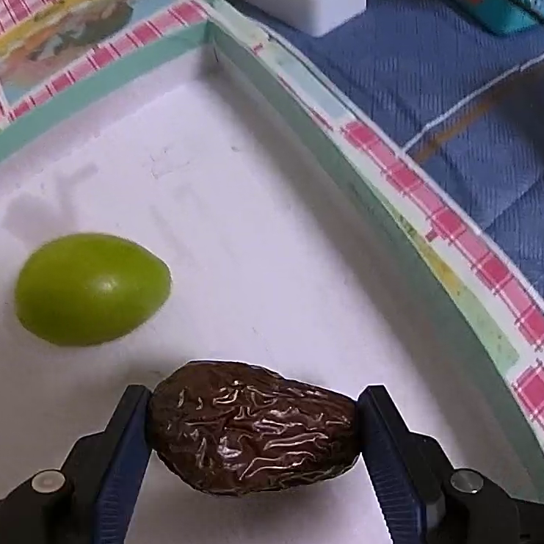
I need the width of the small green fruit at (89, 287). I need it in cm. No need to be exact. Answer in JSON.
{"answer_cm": 4}

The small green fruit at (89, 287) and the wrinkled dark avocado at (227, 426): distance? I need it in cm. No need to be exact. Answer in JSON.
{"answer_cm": 6}

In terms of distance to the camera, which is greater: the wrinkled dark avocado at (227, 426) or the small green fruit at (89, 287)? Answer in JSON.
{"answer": "small green fruit"}

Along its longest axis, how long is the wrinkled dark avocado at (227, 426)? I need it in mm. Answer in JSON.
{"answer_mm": 52}

